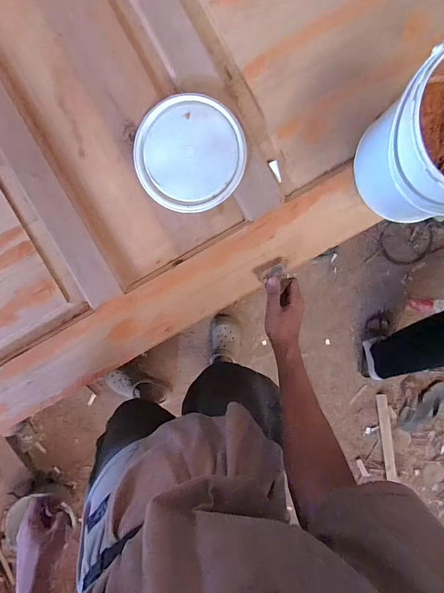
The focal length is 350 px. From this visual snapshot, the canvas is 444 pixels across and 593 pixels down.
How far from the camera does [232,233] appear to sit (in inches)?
23.36

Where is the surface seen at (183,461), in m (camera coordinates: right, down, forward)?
(-0.055, 0.237, 0.497)

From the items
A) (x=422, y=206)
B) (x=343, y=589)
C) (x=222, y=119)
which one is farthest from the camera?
(x=222, y=119)

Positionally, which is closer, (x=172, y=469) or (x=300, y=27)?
(x=172, y=469)

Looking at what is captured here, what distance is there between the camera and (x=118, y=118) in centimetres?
59.1

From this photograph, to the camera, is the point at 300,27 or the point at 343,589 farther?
the point at 300,27

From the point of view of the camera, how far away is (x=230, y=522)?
349mm

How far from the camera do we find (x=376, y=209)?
58.0 cm

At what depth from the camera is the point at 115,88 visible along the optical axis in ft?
1.93

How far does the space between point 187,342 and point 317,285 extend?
0.59 meters

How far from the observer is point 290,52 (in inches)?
22.76

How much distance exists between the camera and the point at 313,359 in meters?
1.50

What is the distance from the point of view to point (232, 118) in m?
0.57

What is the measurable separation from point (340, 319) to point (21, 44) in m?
1.31

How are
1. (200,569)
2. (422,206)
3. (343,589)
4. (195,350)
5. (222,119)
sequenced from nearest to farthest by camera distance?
(343,589), (200,569), (422,206), (222,119), (195,350)

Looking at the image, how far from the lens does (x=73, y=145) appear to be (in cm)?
59.2

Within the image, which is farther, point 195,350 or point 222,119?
point 195,350

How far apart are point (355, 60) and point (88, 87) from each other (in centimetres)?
43.2

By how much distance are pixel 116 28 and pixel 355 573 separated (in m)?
0.77

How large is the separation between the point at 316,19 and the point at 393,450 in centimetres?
157.0

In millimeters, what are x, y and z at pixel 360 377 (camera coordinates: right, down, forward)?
(588, 343, 1487)

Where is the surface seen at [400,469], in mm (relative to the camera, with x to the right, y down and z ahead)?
(779, 757, 1516)

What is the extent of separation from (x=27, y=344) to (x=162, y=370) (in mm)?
893
